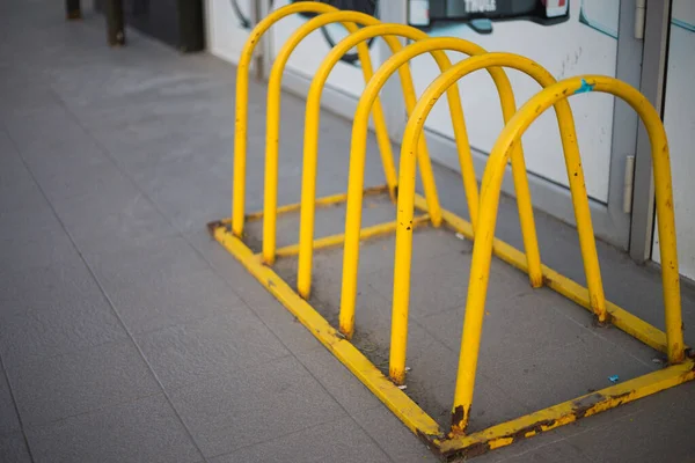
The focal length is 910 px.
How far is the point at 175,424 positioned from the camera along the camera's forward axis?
299 cm

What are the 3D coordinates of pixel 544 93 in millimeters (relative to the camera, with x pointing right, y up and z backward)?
(570, 400, -2621)

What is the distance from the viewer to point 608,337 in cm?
346

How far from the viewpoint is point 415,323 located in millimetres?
3641

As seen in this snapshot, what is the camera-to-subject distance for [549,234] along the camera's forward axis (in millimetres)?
4422

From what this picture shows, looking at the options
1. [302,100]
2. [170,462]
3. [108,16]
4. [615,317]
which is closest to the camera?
[170,462]

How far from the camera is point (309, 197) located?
11.8 ft

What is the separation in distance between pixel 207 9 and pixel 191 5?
0.52 ft

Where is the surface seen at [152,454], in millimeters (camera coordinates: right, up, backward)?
(-610, -697, -2838)

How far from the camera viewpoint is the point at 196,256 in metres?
4.29

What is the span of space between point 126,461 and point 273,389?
586 millimetres

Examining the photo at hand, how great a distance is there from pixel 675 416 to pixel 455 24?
2770mm

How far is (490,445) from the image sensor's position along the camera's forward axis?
9.21ft

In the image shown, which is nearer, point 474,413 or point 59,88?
point 474,413

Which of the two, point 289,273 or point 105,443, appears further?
point 289,273

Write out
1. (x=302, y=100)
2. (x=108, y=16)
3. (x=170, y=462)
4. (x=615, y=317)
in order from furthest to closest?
1. (x=108, y=16)
2. (x=302, y=100)
3. (x=615, y=317)
4. (x=170, y=462)

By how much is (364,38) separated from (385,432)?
143 cm

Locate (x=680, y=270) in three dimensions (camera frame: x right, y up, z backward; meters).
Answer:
(1.44, -0.17, -3.92)

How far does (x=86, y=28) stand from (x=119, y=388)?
729 centimetres

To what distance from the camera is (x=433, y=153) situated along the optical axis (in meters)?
5.46

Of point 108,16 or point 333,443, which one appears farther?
point 108,16

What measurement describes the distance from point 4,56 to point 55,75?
1052 mm

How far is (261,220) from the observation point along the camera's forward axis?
4641 millimetres
